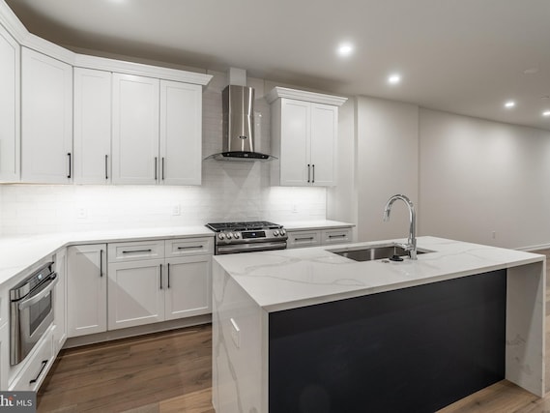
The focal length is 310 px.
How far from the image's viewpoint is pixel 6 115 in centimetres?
224

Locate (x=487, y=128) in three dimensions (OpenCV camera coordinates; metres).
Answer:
(4.14, -1.52, 5.96)

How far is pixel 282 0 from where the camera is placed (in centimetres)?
234

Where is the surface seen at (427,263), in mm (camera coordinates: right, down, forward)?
(903, 337, 1813)

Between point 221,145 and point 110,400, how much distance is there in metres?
2.66

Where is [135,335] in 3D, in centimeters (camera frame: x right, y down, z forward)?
(-132, 122, 295)

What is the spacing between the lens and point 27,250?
222 cm

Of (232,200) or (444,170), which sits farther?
(444,170)

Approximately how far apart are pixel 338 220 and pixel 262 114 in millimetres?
1814

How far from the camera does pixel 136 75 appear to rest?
9.91 feet

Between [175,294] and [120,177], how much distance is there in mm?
1249

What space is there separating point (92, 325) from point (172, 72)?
8.17ft

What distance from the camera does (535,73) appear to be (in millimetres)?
3671

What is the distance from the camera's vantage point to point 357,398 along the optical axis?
1.59 meters

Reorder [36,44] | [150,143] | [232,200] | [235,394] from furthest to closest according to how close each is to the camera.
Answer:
[232,200] > [150,143] > [36,44] > [235,394]

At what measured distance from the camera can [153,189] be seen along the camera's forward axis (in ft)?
11.3

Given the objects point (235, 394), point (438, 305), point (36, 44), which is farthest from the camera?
point (36, 44)

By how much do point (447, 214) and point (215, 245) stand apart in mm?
4436

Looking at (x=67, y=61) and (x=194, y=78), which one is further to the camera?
(x=194, y=78)

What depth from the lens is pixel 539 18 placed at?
8.29 ft

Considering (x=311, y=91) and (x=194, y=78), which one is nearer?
(x=194, y=78)

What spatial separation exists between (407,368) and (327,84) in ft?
11.3

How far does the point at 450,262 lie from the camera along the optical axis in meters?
1.84
